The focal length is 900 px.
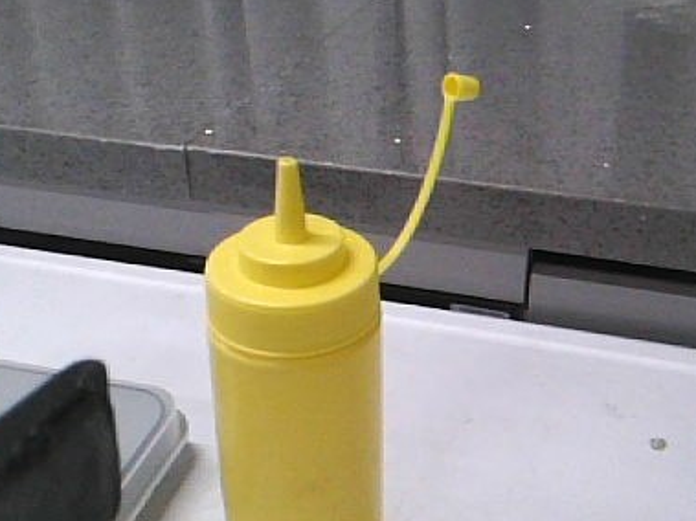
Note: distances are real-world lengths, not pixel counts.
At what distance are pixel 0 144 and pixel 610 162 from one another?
40.7 cm

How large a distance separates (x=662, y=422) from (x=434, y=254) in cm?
17.3

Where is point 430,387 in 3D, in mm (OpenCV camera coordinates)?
(48, 73, 525)

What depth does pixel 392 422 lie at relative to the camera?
1.639 feet

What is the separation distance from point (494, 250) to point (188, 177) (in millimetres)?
205

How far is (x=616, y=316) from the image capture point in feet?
1.859

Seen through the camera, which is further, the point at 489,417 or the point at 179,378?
the point at 179,378

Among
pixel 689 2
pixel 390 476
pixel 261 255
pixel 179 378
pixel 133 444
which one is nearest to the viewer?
pixel 261 255

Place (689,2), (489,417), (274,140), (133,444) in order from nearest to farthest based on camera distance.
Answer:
(133,444), (489,417), (274,140), (689,2)

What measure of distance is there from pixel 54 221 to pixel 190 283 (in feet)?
0.385

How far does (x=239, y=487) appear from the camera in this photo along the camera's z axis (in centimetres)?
35.0

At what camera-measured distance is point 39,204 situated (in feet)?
2.178

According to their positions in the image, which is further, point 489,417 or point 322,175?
point 322,175

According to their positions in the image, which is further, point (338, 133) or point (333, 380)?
point (338, 133)

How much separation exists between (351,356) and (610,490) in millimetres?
204

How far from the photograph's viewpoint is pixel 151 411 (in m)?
0.456

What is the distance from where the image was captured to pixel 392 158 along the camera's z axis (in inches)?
22.35

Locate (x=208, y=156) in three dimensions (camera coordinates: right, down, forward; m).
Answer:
(-0.090, -0.067, 0.585)

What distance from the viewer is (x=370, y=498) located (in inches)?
14.06

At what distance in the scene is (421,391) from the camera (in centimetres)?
52.2

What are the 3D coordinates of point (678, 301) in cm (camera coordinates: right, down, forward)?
(20.3, 2.6, 54.8)

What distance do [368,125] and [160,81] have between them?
18.5 centimetres

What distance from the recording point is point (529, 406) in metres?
0.508
